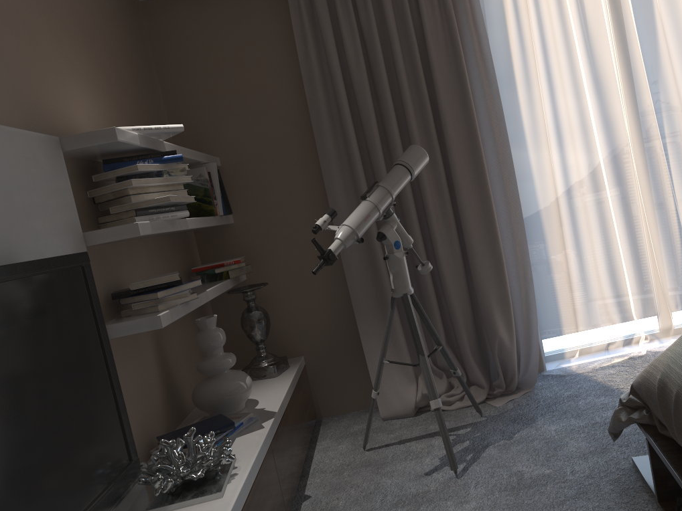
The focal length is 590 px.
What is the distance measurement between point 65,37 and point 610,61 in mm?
2651

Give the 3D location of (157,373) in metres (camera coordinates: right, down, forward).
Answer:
(-0.76, 0.49, 2.57)

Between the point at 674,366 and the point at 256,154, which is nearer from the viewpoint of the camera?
the point at 674,366

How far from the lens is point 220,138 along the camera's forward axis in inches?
133

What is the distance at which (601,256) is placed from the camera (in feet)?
10.7

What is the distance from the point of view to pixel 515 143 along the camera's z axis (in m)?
3.23

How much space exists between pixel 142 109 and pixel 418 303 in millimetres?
1665

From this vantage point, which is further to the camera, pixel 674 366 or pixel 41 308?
pixel 674 366

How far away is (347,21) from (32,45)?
5.27ft

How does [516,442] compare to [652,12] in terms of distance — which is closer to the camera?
[516,442]

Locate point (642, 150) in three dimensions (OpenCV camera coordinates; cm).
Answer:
(173, -60, 323)

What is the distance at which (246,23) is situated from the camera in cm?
332

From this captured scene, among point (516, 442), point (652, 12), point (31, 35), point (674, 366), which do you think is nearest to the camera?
point (674, 366)

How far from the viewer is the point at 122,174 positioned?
7.28ft

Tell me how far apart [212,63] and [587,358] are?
2.72m

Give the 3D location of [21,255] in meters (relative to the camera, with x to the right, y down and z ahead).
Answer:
(-0.88, 0.00, 1.74)

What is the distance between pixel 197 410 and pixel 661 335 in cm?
255

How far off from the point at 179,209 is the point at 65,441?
112 centimetres

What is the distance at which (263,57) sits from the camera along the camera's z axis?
10.9 ft

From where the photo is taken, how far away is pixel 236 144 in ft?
11.1

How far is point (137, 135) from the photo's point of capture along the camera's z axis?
2.24 meters

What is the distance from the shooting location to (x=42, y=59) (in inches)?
85.4

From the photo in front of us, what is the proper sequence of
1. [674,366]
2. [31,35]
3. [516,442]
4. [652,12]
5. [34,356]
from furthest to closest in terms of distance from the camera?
[652,12], [516,442], [31,35], [674,366], [34,356]
